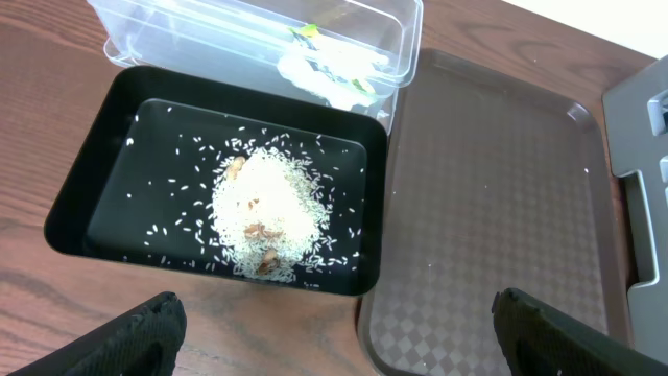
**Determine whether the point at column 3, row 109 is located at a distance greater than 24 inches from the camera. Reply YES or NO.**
NO

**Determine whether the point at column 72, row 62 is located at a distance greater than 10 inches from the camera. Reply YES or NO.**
YES

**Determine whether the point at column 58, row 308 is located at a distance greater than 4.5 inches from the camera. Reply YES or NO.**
YES

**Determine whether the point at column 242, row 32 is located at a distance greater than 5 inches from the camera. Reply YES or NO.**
YES

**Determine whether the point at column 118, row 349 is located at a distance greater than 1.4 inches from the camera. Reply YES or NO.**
YES

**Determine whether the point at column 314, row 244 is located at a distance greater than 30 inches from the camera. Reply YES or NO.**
NO

